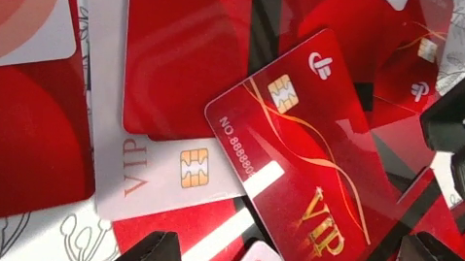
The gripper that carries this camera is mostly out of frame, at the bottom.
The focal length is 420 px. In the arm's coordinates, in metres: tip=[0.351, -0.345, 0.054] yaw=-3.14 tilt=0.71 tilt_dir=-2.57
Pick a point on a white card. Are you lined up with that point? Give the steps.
White card: pixel (158, 176)
Going straight down, the gripper lands at: (212, 206)
Gap right in the image ≈ -0.017 m
Gap up in the image ≈ 0.012 m
Image right, in the arm's axes = (cos(yaw), sin(yaw)) = (cos(-3.14), sin(-3.14)) = (-1.000, -0.002)
Image up, in the arm's axes = (-sin(yaw), cos(yaw)) = (0.002, -1.000)
Move = gap right × image right + gap up × image up = -0.017 × (-1.000, -0.002) + 0.012 × (0.002, -1.000) = (0.017, -0.012) m
Target = tip + move = (0.351, -0.345) + (0.017, -0.012) = (0.368, -0.357) m
Distance to move = √(0.017² + (-0.012)²) = 0.021 m
Lined up (within 0.02 m)? 0.021 ≥ 0.02, so no
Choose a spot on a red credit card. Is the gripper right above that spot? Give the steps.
Red credit card: pixel (287, 120)
Going straight down, the gripper lands at: (212, 206)
Gap right in the image ≈ 0.026 m
Gap up in the image ≈ 0.025 m
Image right, in the arm's axes = (cos(yaw), sin(yaw)) = (cos(-3.14), sin(-3.14)) = (-1.000, -0.002)
Image up, in the arm's axes = (-sin(yaw), cos(yaw)) = (0.002, -1.000)
Move = gap right × image right + gap up × image up = 0.026 × (-1.000, -0.002) + 0.025 × (0.002, -1.000) = (-0.026, -0.025) m
Target = tip + move = (0.351, -0.345) + (-0.026, -0.025) = (0.325, -0.370) m
Distance to move = √((-0.026)² + (-0.025)²) = 0.036 m
Lined up (within 0.02 m)? 0.036 ≥ 0.02, so no
